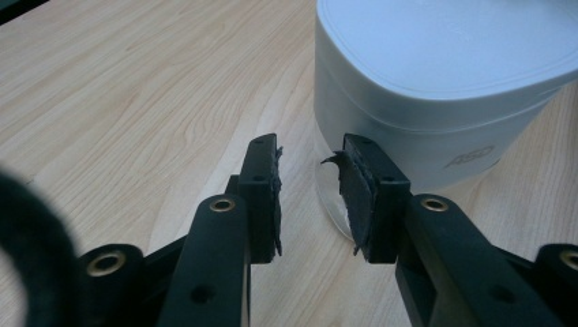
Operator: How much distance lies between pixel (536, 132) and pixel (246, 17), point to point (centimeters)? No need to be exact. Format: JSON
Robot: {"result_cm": 28}
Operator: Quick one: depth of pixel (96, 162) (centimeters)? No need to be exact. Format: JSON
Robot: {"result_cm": 22}
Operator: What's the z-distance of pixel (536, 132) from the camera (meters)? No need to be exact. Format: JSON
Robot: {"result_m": 0.21}
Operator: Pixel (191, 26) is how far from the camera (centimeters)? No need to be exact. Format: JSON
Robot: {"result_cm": 32}
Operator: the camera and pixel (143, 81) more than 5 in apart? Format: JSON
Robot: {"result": true}
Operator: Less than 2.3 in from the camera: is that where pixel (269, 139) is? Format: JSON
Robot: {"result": false}
